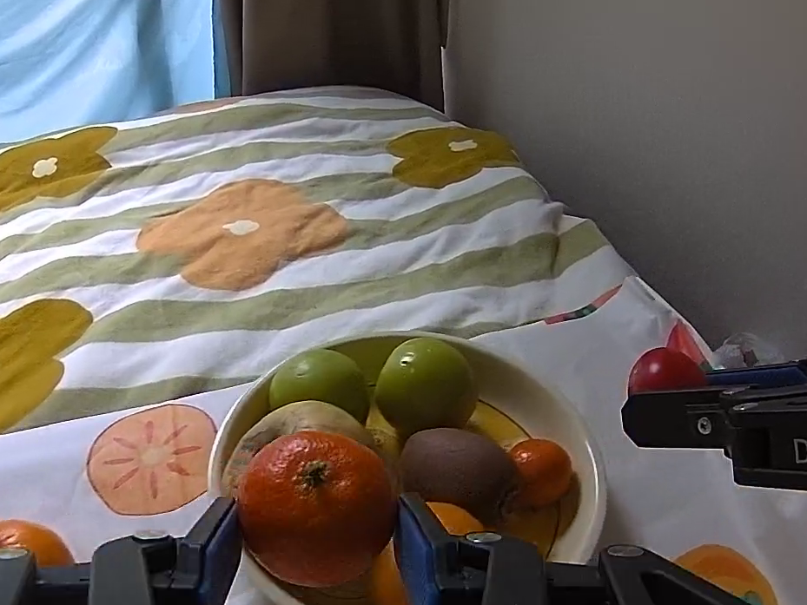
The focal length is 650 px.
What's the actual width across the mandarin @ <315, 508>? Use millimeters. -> around 35 mm
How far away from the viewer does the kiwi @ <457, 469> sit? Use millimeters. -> around 299 mm
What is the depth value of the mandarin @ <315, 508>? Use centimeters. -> around 13.5 cm
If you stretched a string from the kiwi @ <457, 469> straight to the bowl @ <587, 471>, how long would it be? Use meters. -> around 0.075 m
